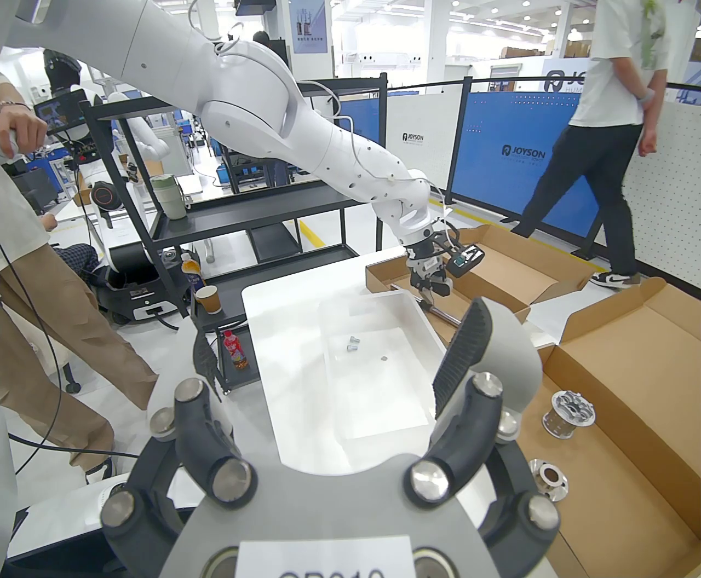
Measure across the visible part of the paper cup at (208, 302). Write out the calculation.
True size ≈ 11.9 cm
Endpoints: (204, 287), (211, 314)
Size in the image = sqrt((211 - 204)^2 + (314 - 287)^2) = 28 px
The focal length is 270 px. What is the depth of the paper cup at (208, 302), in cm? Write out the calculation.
Distance = focal length * true size / size in the image = 270 * 11.9 / 28 = 114.8 cm
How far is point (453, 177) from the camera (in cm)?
280.2
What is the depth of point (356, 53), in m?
3.933
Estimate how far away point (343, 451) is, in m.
0.381
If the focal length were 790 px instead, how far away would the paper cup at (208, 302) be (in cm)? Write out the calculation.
Distance = focal length * true size / size in the image = 790 * 11.9 / 28 = 335.8 cm
